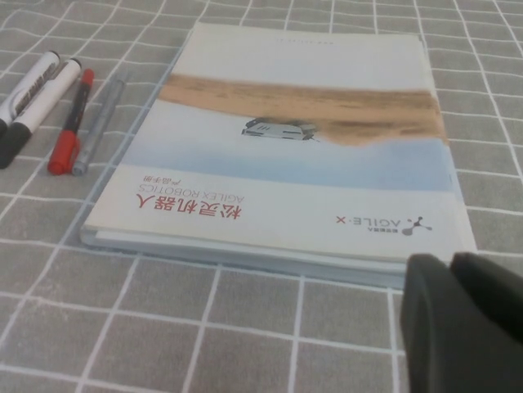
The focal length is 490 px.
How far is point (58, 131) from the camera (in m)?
0.380
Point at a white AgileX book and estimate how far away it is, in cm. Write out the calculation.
Pixel: (287, 140)
Edges: (141, 126), (454, 169)
Size in pixels = √((454 − 141)² + (169 − 126)²) = 316 px
Physical size ≈ 21.5 cm
Distance = focal length × physical size ÷ size in pixels = 490 × 21.5 ÷ 316 = 33.3 cm
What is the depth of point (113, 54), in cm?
47.5
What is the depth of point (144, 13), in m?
0.548
